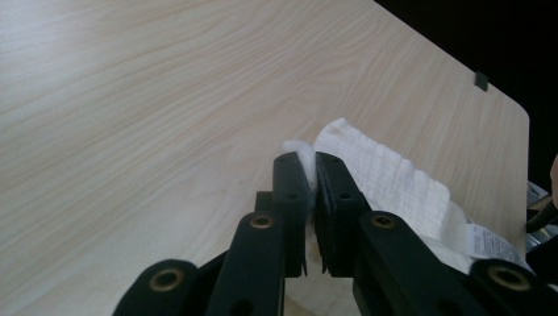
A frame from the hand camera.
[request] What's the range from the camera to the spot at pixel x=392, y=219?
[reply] 7.2 centimetres
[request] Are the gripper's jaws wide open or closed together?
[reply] Closed together
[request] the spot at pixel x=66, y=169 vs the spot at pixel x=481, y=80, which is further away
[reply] the spot at pixel x=481, y=80
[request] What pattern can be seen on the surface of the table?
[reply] The table has a streaky wood-grain pattern.
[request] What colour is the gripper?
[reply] Black
